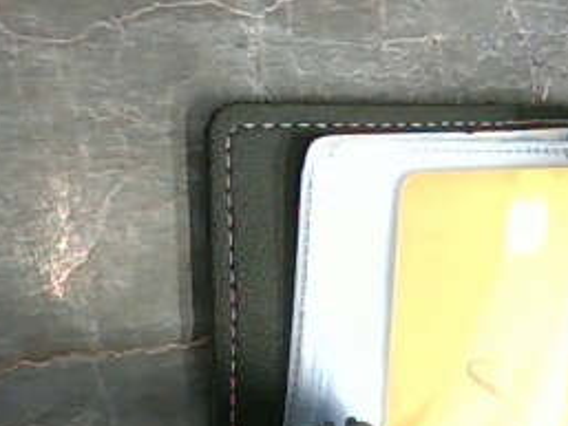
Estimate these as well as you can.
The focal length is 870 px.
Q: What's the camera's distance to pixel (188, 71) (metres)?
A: About 0.134 m.
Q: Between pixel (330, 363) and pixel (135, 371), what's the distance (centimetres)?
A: About 3.2 cm.
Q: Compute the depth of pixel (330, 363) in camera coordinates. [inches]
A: About 5.7 in.
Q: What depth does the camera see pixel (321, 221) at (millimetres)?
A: About 138 mm.
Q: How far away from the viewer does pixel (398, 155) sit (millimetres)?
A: About 143 mm.
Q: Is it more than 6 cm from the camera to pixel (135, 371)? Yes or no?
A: Yes.
